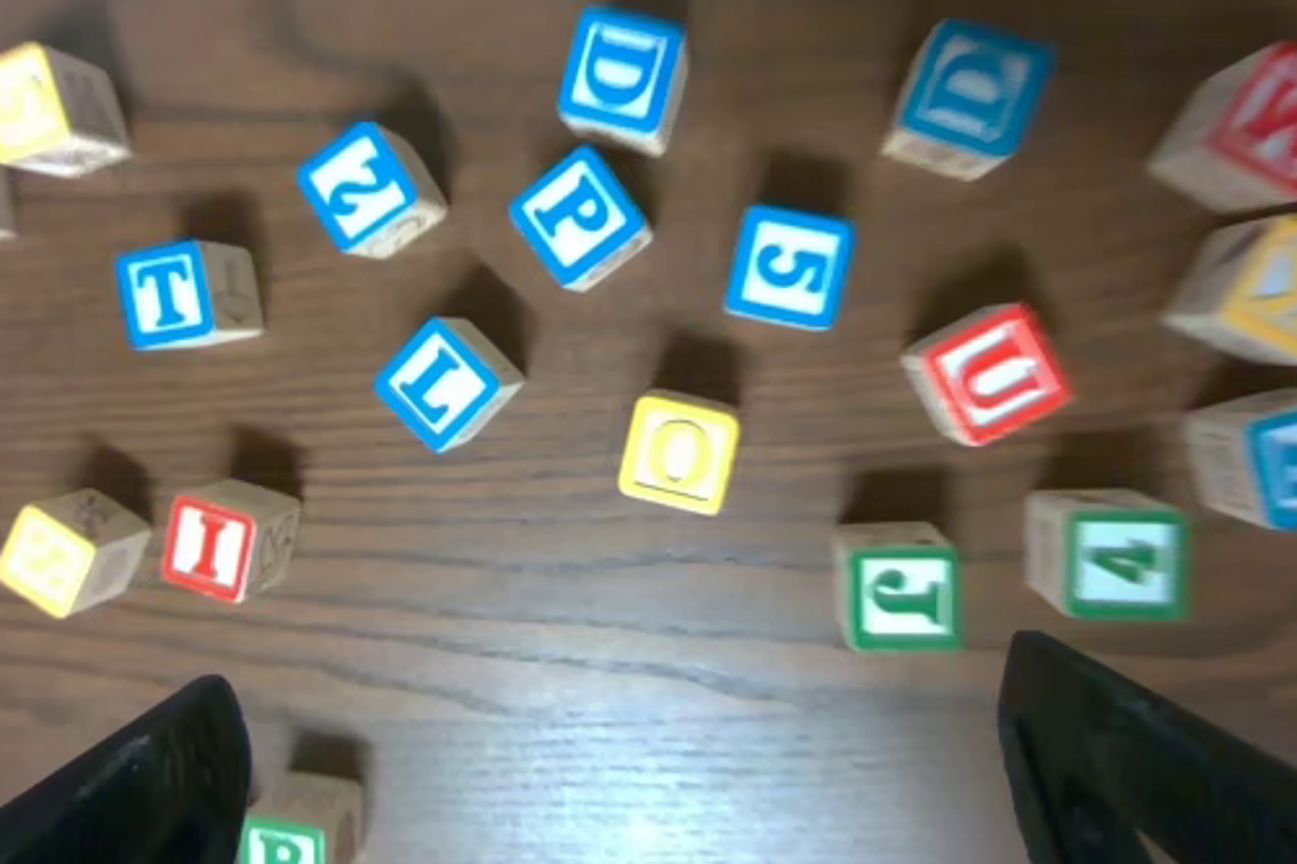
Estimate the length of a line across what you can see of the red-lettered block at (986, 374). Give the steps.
True span ~ 3.3 cm
Edge pixels: (961, 323), (1014, 430)
Apparent span = sqrt((1014 - 961)**2 + (430 - 323)**2) = 119 px
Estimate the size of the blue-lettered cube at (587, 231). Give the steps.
True span ~ 3.3 cm
Edge pixels: (546, 175), (615, 269)
Apparent span = sqrt((615 - 546)**2 + (269 - 175)**2) = 117 px
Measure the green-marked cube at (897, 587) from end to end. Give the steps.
True span ~ 3.6 cm
Edge pixels: (895, 525), (900, 650)
Apparent span = sqrt((900 - 895)**2 + (650 - 525)**2) = 125 px
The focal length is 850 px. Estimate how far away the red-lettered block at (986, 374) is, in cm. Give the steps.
Depth = focal length * true span / apparent span = 850 * 3.3 / 119 = 23.6 cm
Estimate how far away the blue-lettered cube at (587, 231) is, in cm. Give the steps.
Depth = focal length * true span / apparent span = 850 * 3.3 / 117 = 24.0 cm
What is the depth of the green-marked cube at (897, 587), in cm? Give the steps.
Depth = focal length * true span / apparent span = 850 * 3.6 / 125 = 24.5 cm
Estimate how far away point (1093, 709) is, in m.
0.076
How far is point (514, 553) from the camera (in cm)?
28.7
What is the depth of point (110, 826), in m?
0.070
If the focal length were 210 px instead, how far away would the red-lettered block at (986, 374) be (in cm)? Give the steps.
Depth = focal length * true span / apparent span = 210 * 3.3 / 119 = 5.8 cm
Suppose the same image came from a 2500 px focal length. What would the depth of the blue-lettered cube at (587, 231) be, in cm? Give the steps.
Depth = focal length * true span / apparent span = 2500 * 3.3 / 117 = 70.5 cm
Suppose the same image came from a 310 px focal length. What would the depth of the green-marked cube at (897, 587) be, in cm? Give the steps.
Depth = focal length * true span / apparent span = 310 * 3.6 / 125 = 8.9 cm
